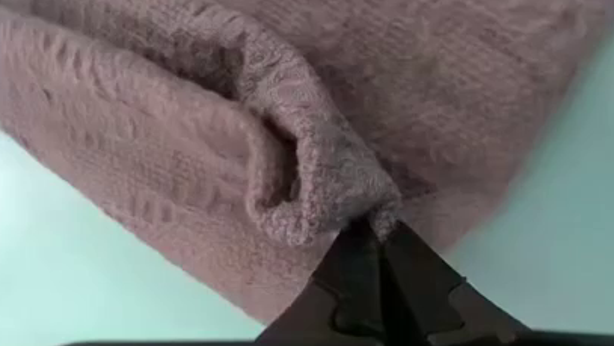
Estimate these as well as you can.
Prompt: Relative to the camera, is the spot at <353, 325> farther off than the spot at <604, 106>? Write 1 for yes and 0 for no.
Response: 0

Prompt: Which lies at the greater depth: the spot at <439, 263> or the spot at <577, 237>?
Response: spot at <577, 237>

Prompt: Could you estimate how far the spot at <581, 254> is from the camera? Report lengths in meters. A rough figure will do. Leave out the unit.
Response: 0.11

Prompt: 0.029 metres: is the spot at <308, 293> farther than that from the camera? Write 1 for yes and 0 for no.
Response: 1

Prompt: What distance separates the spot at <444, 339> from the camera? Report lengths in meters. A rough figure will do. Leave out the unit.
Response: 0.06

Prompt: What's the 3D distance the spot at <604, 106> to the spot at <581, 254>? Report lengths in meters. A rough figure will do. Leave out the unit.
Response: 0.04

Prompt: Please compute the straight-line distance between the spot at <353, 325> and the spot at <444, 339>. Report lengths in meters. A rough figure will do. Leave out the unit.
Response: 0.01

Prompt: If you measured straight from the spot at <577, 237> to the spot at <439, 263> with a ruler, what would you get? Report lengths in meters. A rough figure will do. Leave out the unit.
Response: 0.05

